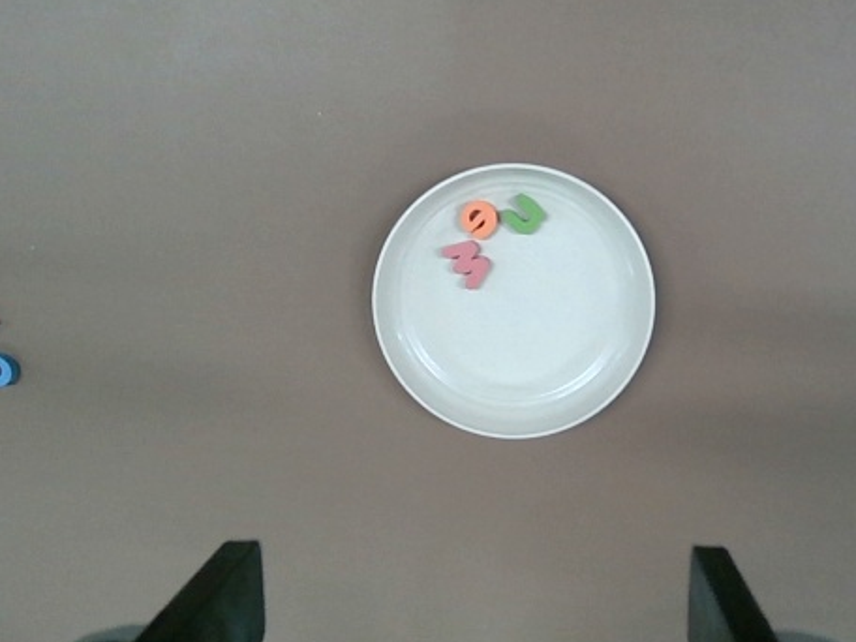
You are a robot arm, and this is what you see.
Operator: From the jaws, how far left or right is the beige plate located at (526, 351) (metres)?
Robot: Right 0.011 m
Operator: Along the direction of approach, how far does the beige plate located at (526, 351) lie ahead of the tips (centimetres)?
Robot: ~37.6 cm
